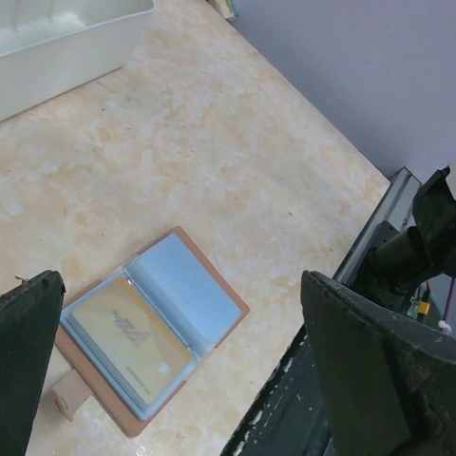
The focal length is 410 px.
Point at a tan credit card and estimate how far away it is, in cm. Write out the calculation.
Position in the image: (124, 327)
Edges: (95, 293), (171, 382)
Span in pixels = sqrt((171 - 95)^2 + (382 - 293)^2) = 117 px
Physical span ≈ 8.6 cm
Distance = focal length * physical span / span in pixels = 410 * 8.6 / 117 = 30.1 cm
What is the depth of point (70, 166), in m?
0.377
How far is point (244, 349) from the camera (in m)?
0.359
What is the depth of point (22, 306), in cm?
11.2
